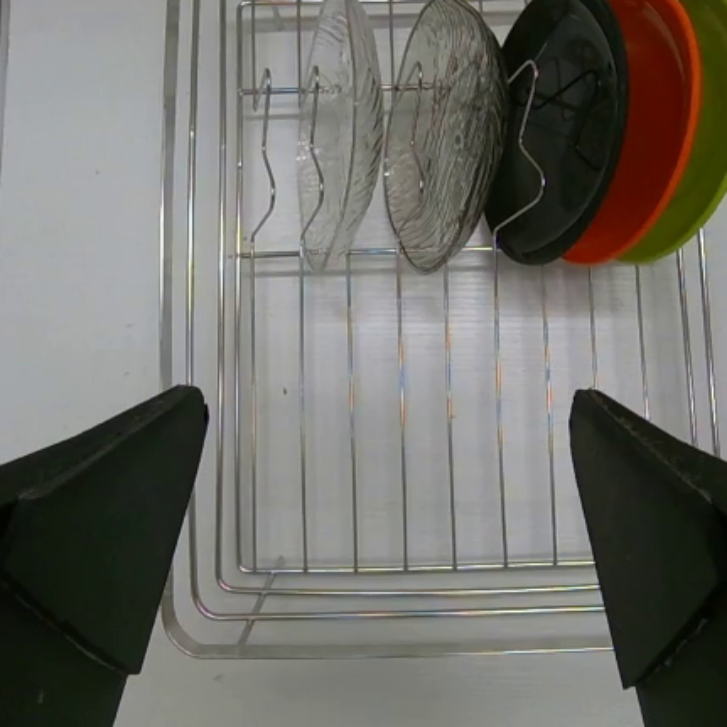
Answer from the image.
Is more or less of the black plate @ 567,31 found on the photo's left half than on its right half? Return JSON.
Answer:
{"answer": "less"}
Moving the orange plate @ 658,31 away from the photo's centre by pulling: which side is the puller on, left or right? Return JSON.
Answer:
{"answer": "right"}
